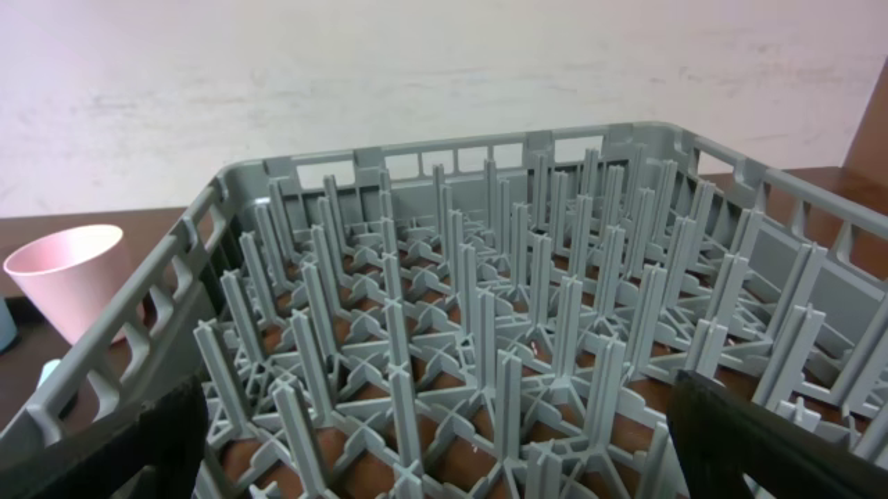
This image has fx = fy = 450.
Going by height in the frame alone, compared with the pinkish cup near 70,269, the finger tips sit lower.
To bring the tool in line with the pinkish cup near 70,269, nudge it left.
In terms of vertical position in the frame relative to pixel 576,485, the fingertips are further up.
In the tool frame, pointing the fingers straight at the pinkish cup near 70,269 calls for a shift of 27 centimeters to the left and 8 centimeters down.
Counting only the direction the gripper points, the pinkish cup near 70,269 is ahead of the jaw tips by 22 centimeters.
